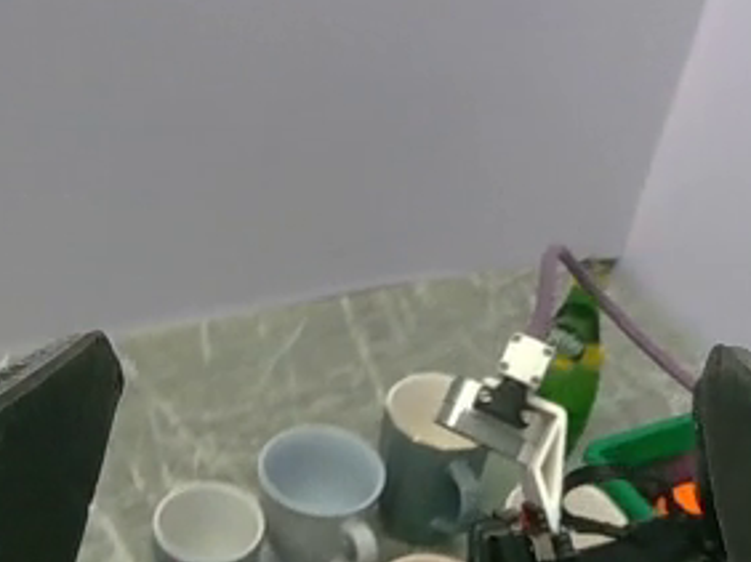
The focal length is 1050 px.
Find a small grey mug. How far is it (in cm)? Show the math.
Position in the image: (435, 464)
Edges: (384, 458), (483, 458)
Size in pixels = 483 - 384 = 99 px
Real size ~ 7.1 cm
Distance from the camera = focal length * real size / size in pixels = 1050 * 7.1 / 99 = 75.3 cm
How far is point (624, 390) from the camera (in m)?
1.030
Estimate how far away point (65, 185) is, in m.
0.840
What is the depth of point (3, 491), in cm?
11.4
